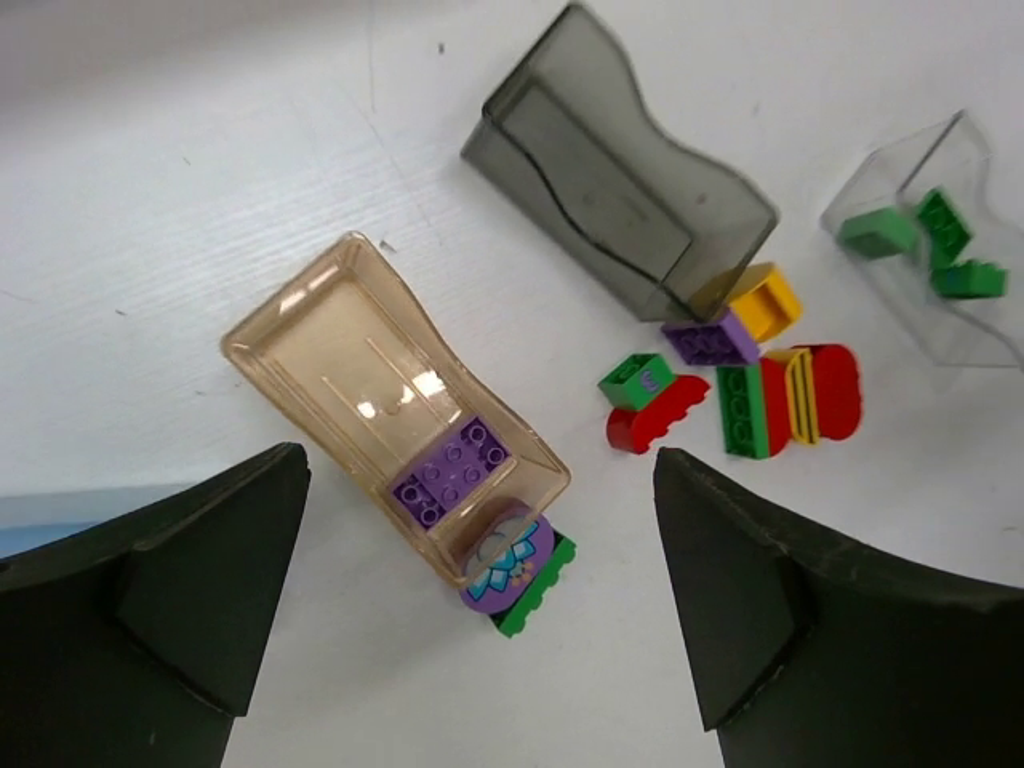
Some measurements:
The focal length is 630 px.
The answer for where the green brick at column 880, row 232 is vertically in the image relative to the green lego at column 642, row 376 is up.
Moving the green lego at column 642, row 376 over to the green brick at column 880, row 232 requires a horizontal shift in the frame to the right.
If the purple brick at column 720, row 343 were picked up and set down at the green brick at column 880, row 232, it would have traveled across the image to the right.
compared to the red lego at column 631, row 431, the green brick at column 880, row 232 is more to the right in this shot.
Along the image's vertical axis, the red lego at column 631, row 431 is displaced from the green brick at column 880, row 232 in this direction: down.
